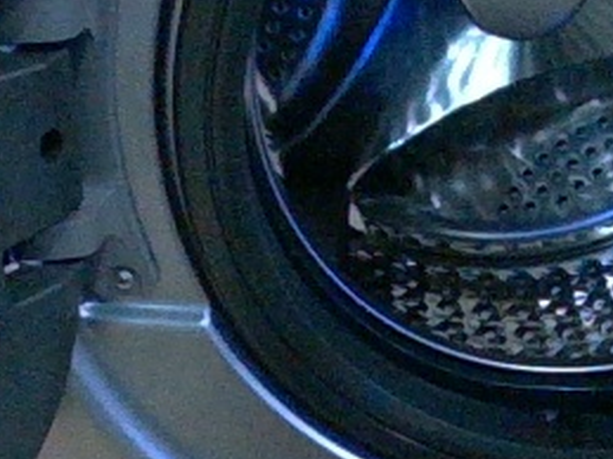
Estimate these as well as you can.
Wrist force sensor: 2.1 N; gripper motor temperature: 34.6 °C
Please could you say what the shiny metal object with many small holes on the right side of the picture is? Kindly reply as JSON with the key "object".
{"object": "washing machine drum"}
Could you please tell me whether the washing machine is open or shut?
Open
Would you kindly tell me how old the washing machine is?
Can't tell from the photo
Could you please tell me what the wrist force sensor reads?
The wrist force sensor reads 2.1 N.
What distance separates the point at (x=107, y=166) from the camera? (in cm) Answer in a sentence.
In this image, the depth of the point at (x=107, y=166) is roughly 40.1 centimeters.
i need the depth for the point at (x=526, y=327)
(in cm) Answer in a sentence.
The picture puts the point at (x=526, y=327) at a depth of 56.3 centimeters.
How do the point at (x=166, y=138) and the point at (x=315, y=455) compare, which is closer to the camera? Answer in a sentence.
Between the point at (x=166, y=138) and the point at (x=315, y=455), the one closer to the camera is the point at (x=166, y=138).
